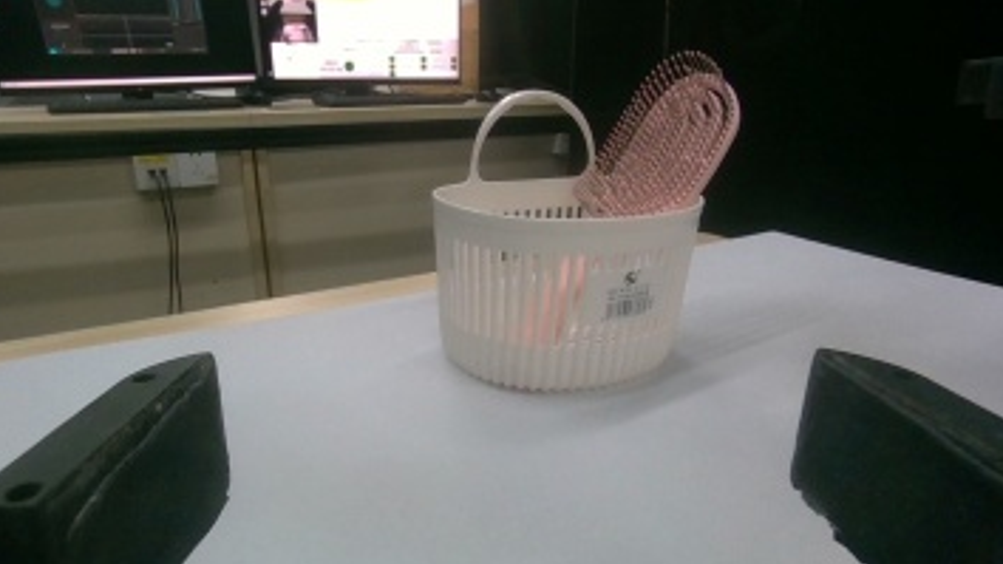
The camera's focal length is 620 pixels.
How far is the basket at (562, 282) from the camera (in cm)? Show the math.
True size ≈ 14.3 cm
Opposite edges: (434, 219), (686, 273)
Size in pixels = sqrt((686 - 434)^2 + (273 - 219)^2) = 258 px
Distance = focal length * true size / size in pixels = 620 * 14.3 / 258 = 34.4 cm
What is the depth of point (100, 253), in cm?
133.4
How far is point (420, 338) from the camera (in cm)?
41.1
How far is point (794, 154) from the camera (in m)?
1.073
